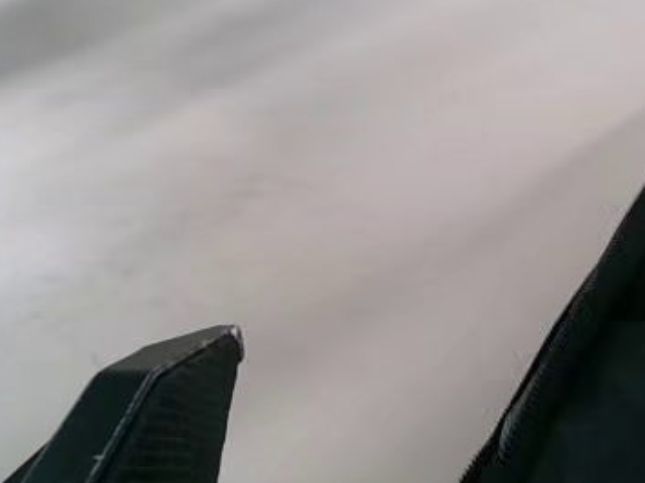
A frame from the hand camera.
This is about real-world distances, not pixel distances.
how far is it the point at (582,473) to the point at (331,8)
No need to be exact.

Roughly 264 millimeters.

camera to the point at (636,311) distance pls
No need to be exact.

About 188 millimeters.

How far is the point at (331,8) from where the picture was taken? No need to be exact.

That's 354 millimeters.

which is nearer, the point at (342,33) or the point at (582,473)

the point at (582,473)

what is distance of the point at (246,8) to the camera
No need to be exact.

Its depth is about 359 millimeters.

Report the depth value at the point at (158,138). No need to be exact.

The point at (158,138) sits about 303 millimeters away.

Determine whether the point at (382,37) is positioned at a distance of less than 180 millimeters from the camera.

Nope.

